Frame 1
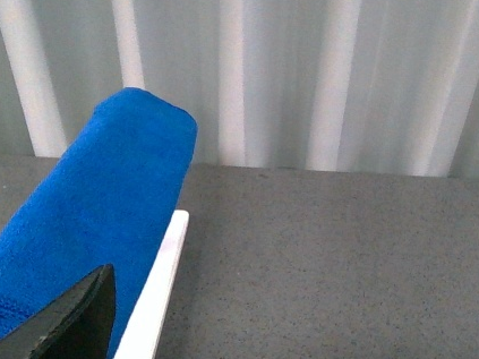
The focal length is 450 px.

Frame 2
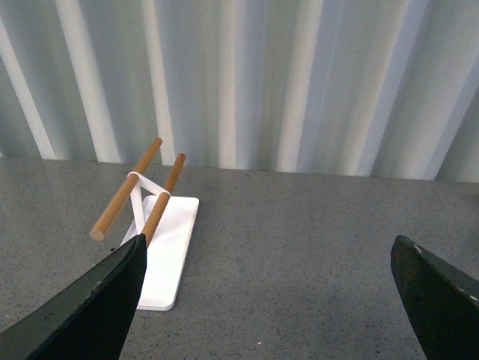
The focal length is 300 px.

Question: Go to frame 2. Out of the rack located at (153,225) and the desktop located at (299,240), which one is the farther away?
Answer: The desktop

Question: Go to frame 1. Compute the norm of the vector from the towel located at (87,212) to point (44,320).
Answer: 27.9 cm

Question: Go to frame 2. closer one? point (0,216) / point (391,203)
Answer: Point (0,216)

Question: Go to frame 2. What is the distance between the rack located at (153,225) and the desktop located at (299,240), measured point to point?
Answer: 26.0 cm

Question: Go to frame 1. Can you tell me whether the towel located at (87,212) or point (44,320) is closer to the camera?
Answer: Point (44,320)

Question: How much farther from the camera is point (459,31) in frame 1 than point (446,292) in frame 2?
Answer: 50.9 cm

